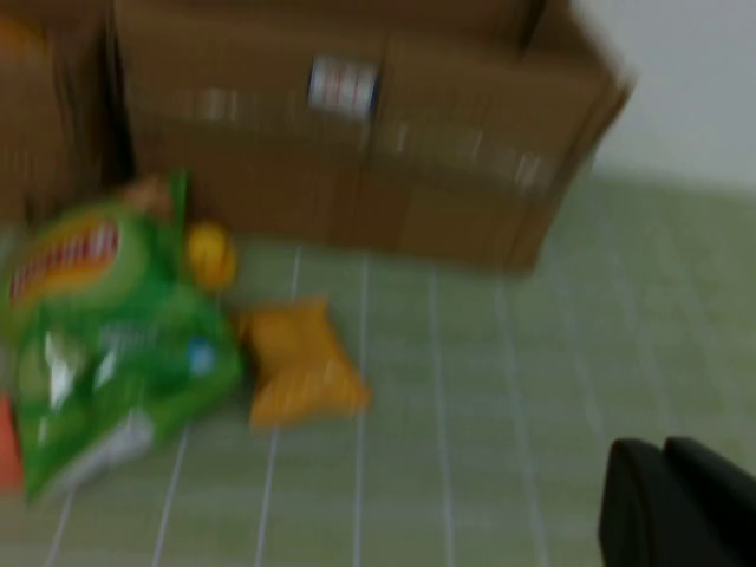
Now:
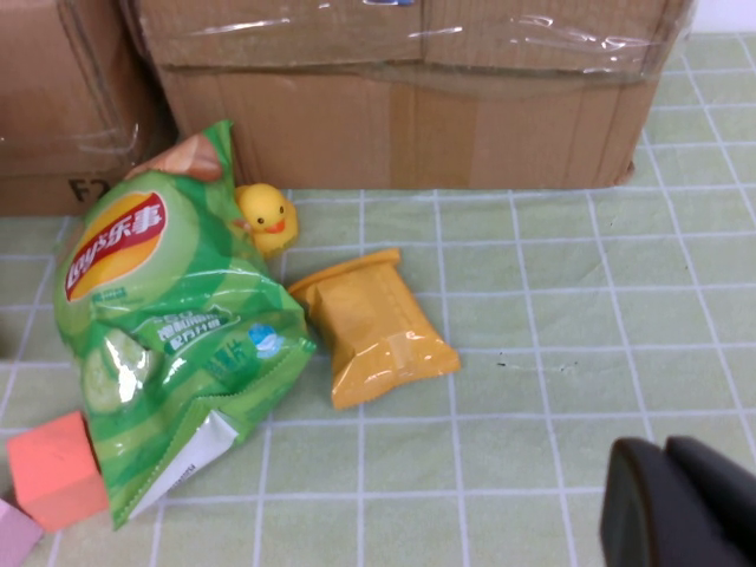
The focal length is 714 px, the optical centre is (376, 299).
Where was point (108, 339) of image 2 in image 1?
[48, 339]
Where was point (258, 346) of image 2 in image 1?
[188, 363]
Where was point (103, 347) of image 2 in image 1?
[42, 346]
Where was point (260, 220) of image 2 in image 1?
[204, 254]
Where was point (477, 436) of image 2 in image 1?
[377, 471]
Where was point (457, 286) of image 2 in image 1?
[375, 337]
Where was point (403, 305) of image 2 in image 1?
[325, 346]
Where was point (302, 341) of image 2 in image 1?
[232, 359]
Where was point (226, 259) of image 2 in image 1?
[170, 281]
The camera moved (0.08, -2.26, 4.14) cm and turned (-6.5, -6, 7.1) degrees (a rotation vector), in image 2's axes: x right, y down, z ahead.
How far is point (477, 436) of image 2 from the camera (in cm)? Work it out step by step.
Match in image 1: (377, 471)
Lens distortion: small
With the camera's turn undone = (377, 471) rotated by (6.5, 6, -7.1) degrees = (467, 382)
Disparity in y = 382 - 436 = -54 px
Pixels from centre = 382 - 299 = 83 px
Depth = (focal length * move down - pixels from centre * move ahead) / disparity = (714 * (-2.26) - 83 * 4.14) / (-54) = (-1613.64 - 343.62) / (-54) = -1957.26 / (-54) = 36.2 cm
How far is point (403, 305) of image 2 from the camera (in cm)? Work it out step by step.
Match in image 1: (325, 346)
Lens distortion: small
With the camera's turn undone = (325, 346) rotated by (6.5, 6, -7.1) degrees = (401, 266)
Disparity in y = 266 - 305 = -39 px
Pixels from centre = 266 - 299 = -33 px
Depth = (focal length * move down - pixels from centre * move ahead) / disparity = (714 * (-2.26) - (-33) * 4.14) / (-39) = (-1613.64 - (-136.62)) / (-39) = -1477.02 / (-39) = 37.9 cm
